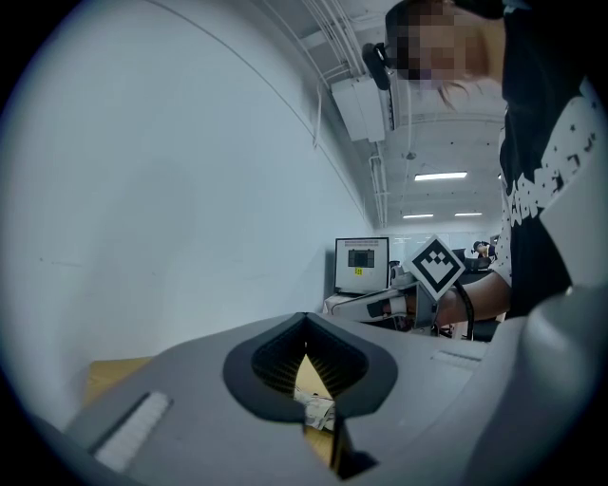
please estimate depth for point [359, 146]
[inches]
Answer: It's about 101.1 inches away.
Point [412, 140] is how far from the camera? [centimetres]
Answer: It's about 224.3 centimetres away.
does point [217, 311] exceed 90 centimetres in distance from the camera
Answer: no
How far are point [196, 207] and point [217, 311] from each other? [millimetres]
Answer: Close to 359 millimetres.
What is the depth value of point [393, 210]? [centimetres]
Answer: 515.8 centimetres.
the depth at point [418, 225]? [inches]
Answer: Maybe 188.7 inches.
